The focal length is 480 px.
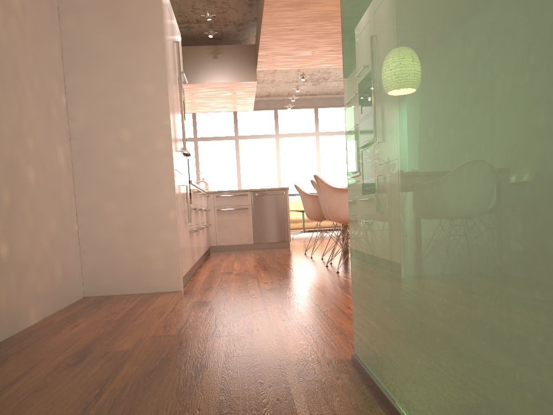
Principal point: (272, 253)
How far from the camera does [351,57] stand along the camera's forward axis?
4.96 feet

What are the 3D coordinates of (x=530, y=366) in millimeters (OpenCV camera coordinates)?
(350, 153, 649)

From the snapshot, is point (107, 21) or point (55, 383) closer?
point (55, 383)

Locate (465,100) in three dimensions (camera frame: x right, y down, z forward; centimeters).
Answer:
(32, -25, 78)

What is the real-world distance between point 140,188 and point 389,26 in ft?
8.67

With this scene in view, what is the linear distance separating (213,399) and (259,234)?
5.67 m

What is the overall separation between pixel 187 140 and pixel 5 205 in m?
2.35

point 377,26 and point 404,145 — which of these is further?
point 377,26

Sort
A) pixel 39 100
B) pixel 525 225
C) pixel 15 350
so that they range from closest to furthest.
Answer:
pixel 525 225 → pixel 15 350 → pixel 39 100

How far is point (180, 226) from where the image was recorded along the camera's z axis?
11.9 feet

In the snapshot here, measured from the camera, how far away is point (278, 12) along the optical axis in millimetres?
5394

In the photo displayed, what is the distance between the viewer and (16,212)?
2.53m

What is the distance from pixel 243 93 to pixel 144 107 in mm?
5150

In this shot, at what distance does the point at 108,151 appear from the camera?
11.3ft

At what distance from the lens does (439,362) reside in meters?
0.96

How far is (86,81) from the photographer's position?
11.1ft

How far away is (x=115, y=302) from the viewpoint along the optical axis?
10.5 feet

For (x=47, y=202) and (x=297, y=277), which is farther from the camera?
(x=297, y=277)

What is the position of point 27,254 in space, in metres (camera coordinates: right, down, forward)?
(-1.35, 0.01, 2.63)

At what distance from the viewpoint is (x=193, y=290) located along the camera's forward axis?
3.52m

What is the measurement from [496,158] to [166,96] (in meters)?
3.10

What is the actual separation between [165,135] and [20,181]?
3.75 ft

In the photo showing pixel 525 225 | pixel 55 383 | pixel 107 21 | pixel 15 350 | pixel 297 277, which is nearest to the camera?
pixel 525 225
